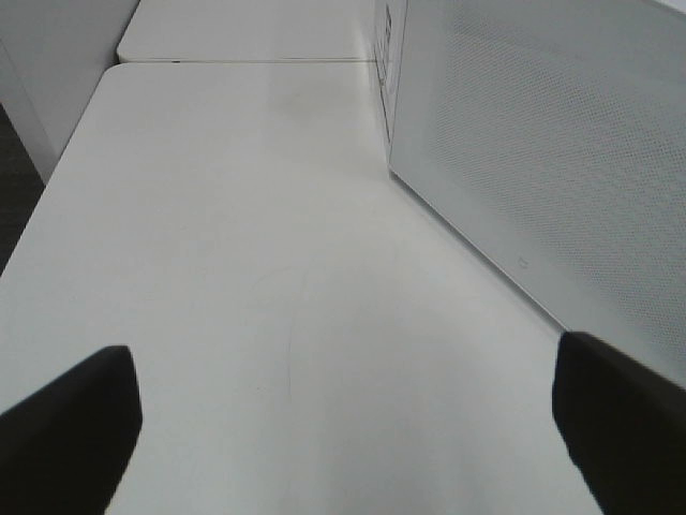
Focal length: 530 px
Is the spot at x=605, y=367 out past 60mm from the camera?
Yes
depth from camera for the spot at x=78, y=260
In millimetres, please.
465
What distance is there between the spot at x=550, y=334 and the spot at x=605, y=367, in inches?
13.5
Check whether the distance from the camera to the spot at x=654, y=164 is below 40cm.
Yes
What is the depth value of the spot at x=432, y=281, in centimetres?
45.4
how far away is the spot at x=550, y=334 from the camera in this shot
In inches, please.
16.5
